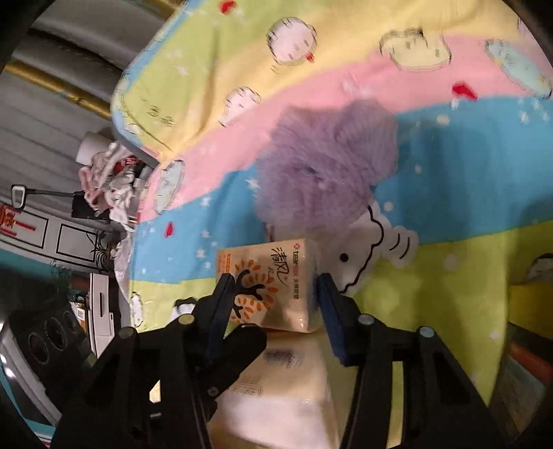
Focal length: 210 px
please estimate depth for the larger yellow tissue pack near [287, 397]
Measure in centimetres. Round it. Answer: 9
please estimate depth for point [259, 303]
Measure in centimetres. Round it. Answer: 11
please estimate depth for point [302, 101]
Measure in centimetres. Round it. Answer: 21
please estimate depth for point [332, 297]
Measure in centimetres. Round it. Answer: 9
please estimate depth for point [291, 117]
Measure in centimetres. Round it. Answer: 15
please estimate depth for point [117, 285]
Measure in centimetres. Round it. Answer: 163
